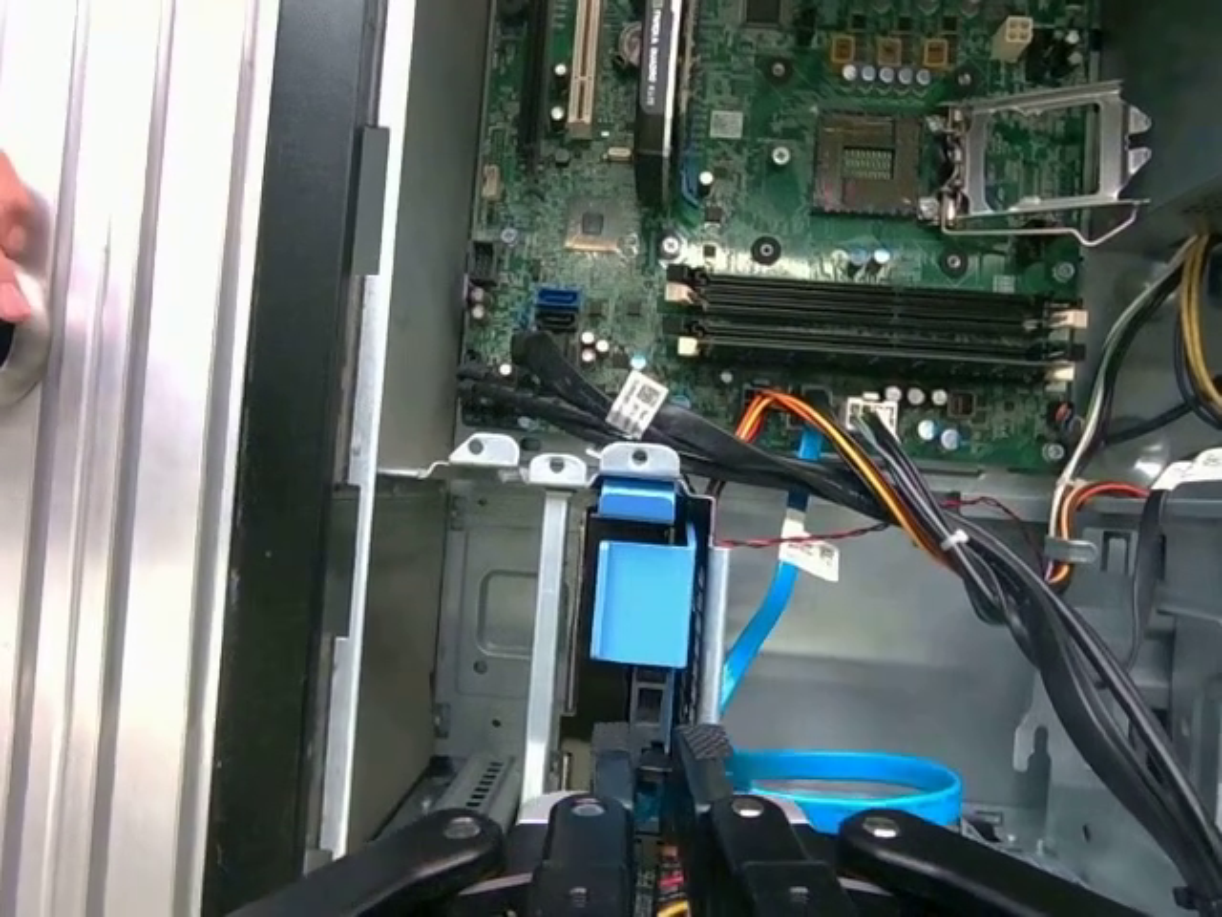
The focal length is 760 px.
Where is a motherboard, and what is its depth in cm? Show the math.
Pixel: (715, 205)
Endpoints: (476, 208), (1075, 237)
Apparent size = sqrt((1075 - 476)^2 + (237 - 208)^2) = 600 px
Physical size ≈ 24.0 cm
Distance from the camera = focal length * physical size / apparent size = 760 * 24.0 / 600 = 30.4 cm
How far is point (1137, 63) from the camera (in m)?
0.284
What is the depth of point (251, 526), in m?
0.152
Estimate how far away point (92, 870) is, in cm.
33.3
